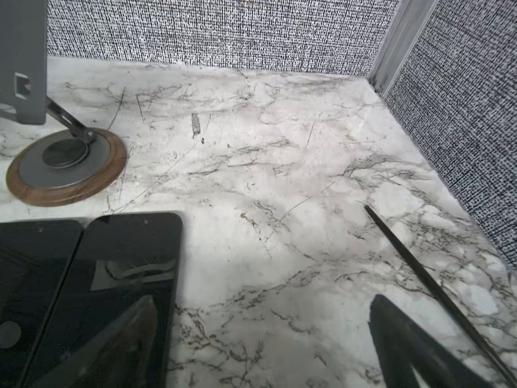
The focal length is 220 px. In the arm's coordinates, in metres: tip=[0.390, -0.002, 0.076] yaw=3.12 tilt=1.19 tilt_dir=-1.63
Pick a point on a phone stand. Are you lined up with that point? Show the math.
Phone stand: at (8, 60)
Going straight down, the gripper lands at: (249, 337)
Gap right in the image ≈ -0.169 m
Gap up in the image ≈ 0.128 m
Image right, in the arm's axes = (cos(yaw), sin(yaw)) = (cos(3.12), sin(3.12)) = (-1.000, 0.022)
Image up, in the arm's axes = (-sin(yaw), cos(yaw)) = (-0.022, -1.000)
Move = gap right × image right + gap up × image up = -0.169 × (-1.000, 0.022) + 0.128 × (-0.022, -1.000) = (0.166, -0.132) m
Goal = tip + move = (0.390, -0.002) + (0.166, -0.132) = (0.556, -0.134) m
Length of the move = √(0.166² + (-0.132)²) = 0.212 m
Lined up (within 0.02 m)? 0.212 ≥ 0.02, so no
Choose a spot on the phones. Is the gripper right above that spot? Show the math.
Phones: at (128, 261)
Going straight down, the gripper lands at: (249, 337)
Gap right in the image ≈ -0.089 m
Gap up in the image ≈ 0.040 m
Image right, in the arm's axes = (cos(yaw), sin(yaw)) = (cos(3.12), sin(3.12)) = (-1.000, 0.022)
Image up, in the arm's axes = (-sin(yaw), cos(yaw)) = (-0.022, -1.000)
Move = gap right × image right + gap up × image up = -0.089 × (-1.000, 0.022) + 0.040 × (-0.022, -1.000) = (0.088, -0.042) m
Goal = tip + move = (0.390, -0.002) + (0.088, -0.042) = (0.478, -0.044) m
Length of the move = √(0.088² + (-0.042)²) = 0.098 m
Lined up (within 0.02 m)? 0.098 ≥ 0.02, so no
